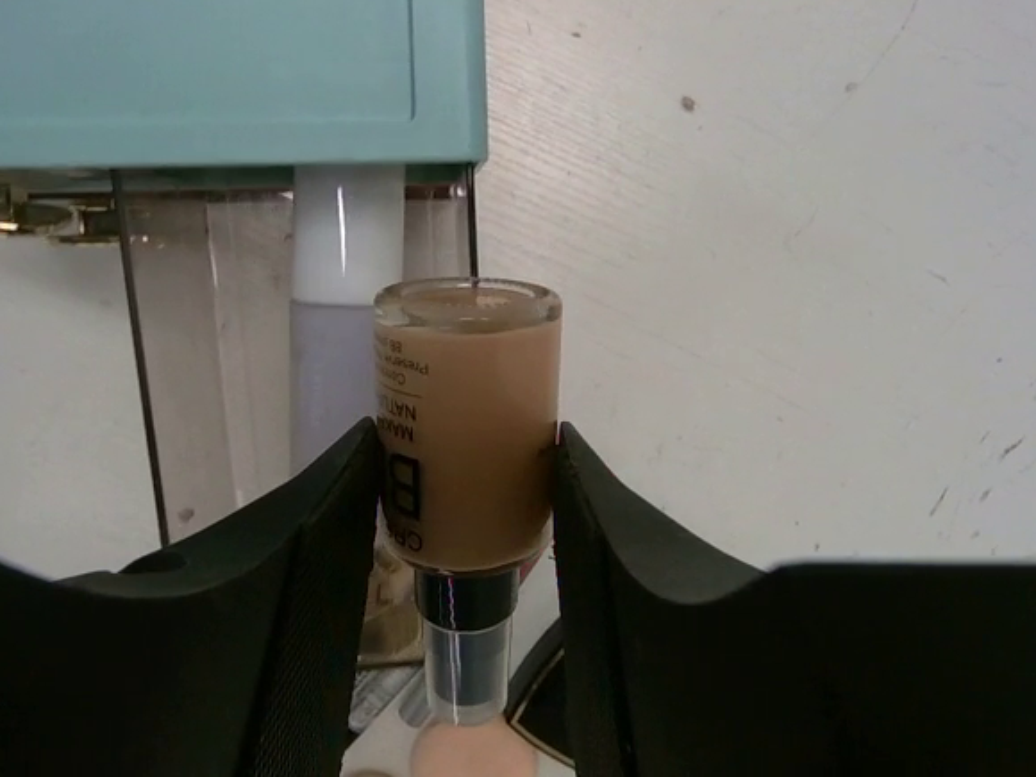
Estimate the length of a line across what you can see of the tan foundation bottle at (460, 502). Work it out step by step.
Physical size ≈ 9.5 cm
Edge pixels: (452, 720), (469, 279)
Size in pixels = √((469 − 452)² + (720 − 279)²) = 441 px
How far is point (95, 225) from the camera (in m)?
0.19
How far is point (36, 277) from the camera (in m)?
0.28
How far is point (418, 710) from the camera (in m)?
0.33
